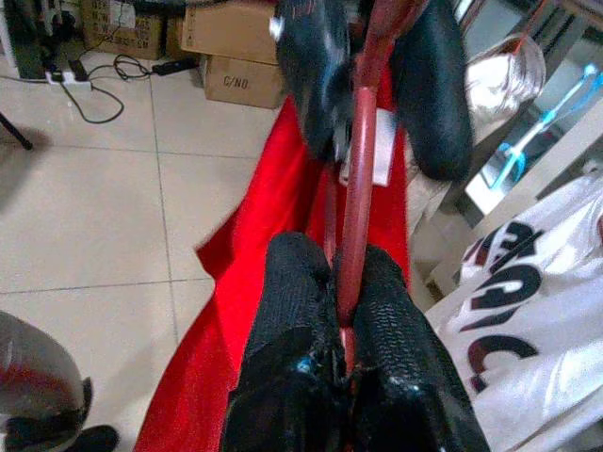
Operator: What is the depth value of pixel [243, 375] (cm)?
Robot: Close to 6.0cm.
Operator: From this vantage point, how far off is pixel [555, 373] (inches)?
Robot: Somewhere near 13.5in.
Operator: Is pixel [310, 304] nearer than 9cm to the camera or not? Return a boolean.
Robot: True
